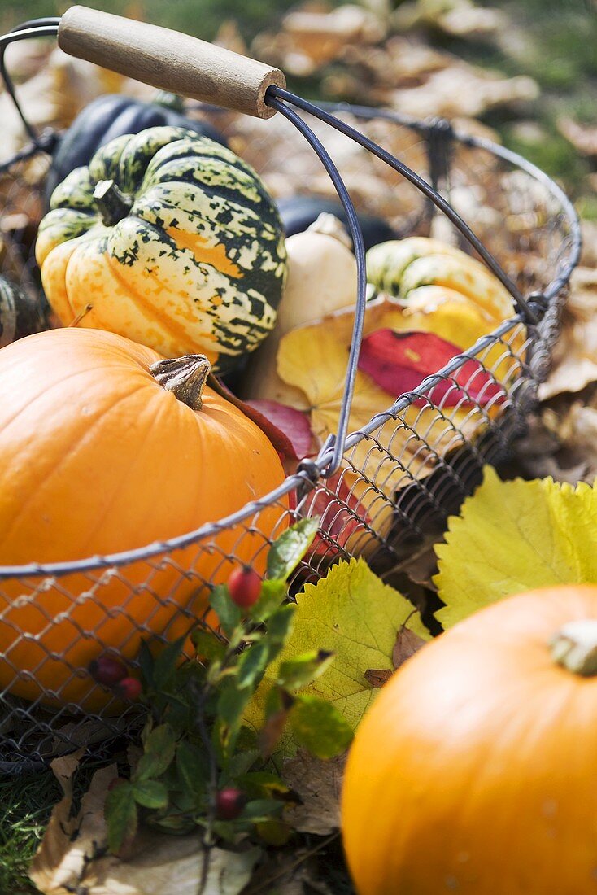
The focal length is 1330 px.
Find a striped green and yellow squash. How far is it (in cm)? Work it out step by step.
Location: (167, 247)
Edge pixels: (52, 200), (281, 294)
Apparent size = sqrt((281 - 52)^2 + (294 - 200)^2) = 248 px
Real size: about 11.0 cm
Distance from the camera = focal length * real size / apparent size = 1330 * 11.0 / 248 = 59.0 cm
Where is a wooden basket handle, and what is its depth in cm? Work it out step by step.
Location: (169, 60)
Edge pixels: (60, 24), (284, 85)
Apparent size = sqrt((284 - 60)^2 + (85 - 24)^2) = 232 px
Real size: about 9.6 cm
Distance from the camera = focal length * real size / apparent size = 1330 * 9.6 / 232 = 55.0 cm
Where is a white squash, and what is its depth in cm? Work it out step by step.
Location: (305, 302)
Edge pixels: (264, 396), (339, 221)
Apparent size = sqrt((339 - 264)^2 + (396 - 221)^2) = 190 px
Real size: about 9.3 cm
Distance from the camera = focal length * real size / apparent size = 1330 * 9.3 / 190 = 65.1 cm
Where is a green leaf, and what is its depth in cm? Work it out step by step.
Location: (346, 635)
Edge pixels: (258, 727), (381, 581)
Apparent size = sqrt((381 - 258)^2 + (727 - 581)^2) = 191 px
Real size: about 7.7 cm
Distance from the camera = focal length * real size / apparent size = 1330 * 7.7 / 191 = 53.6 cm
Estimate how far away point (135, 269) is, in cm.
57.6
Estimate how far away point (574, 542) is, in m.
0.547
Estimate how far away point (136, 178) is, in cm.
61.0
